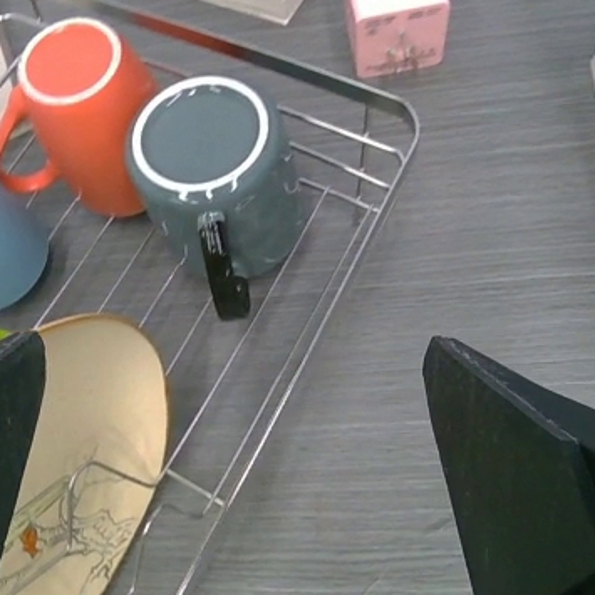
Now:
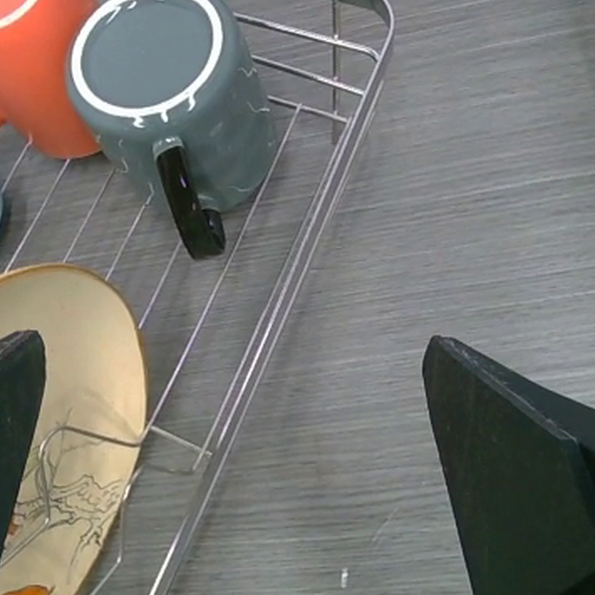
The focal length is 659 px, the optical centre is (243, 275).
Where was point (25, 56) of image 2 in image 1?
[91, 127]
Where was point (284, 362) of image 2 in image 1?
[293, 422]
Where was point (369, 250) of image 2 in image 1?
[379, 325]
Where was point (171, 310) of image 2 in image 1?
[193, 364]
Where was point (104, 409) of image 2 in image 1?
[127, 449]
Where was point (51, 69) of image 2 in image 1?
[112, 141]
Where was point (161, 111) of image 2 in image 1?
[207, 189]
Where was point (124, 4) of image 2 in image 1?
[184, 91]
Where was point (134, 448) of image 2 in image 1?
[150, 488]
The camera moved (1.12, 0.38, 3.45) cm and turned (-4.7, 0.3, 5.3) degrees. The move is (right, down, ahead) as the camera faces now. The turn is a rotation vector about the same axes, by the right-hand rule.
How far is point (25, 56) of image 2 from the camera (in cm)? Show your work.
Same point in image 1: (91, 127)
Lens distortion: small
Corrected for the turn = (91, 127) rotated by (4.7, -0.3, -5.3) degrees = (68, 84)
Disparity in x = 68 - 25 = 43 px
Pixels from centre = 68 - 243 = -175 px
Depth = (focal length · move right - pixels from centre · move ahead) / disparity = (659 · 1.12 - (-175) · 3.45) / 43 = (738.08 - (-603.75)) / 43 = 1341.83 / 43 = 31.2 cm
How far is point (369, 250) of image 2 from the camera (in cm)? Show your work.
Same point in image 1: (379, 325)
Lens distortion: small
Corrected for the turn = (379, 325) rotated by (4.7, -0.3, -5.3) degrees = (377, 258)
Disparity in x = 377 - 369 = 8 px, too small to triangulate
Estimated depth ≈ 36.0 cm
